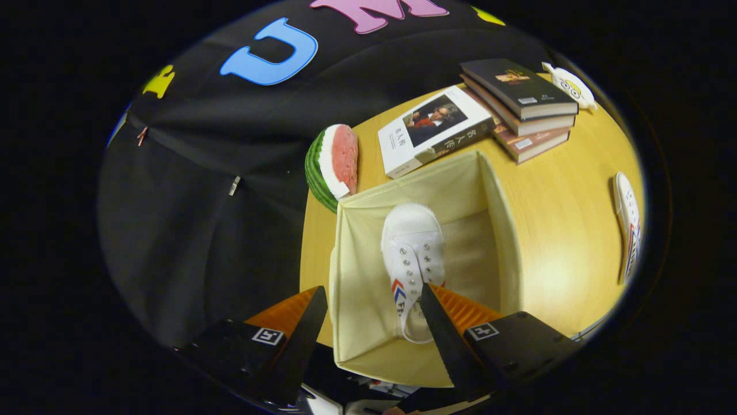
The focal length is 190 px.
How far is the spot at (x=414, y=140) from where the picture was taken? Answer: about 37 centimetres
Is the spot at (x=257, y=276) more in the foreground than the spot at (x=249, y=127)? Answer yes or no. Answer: no
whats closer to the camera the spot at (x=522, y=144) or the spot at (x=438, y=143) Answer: the spot at (x=522, y=144)
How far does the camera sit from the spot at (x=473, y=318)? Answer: about 8 centimetres
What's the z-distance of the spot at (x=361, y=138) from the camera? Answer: about 58 centimetres
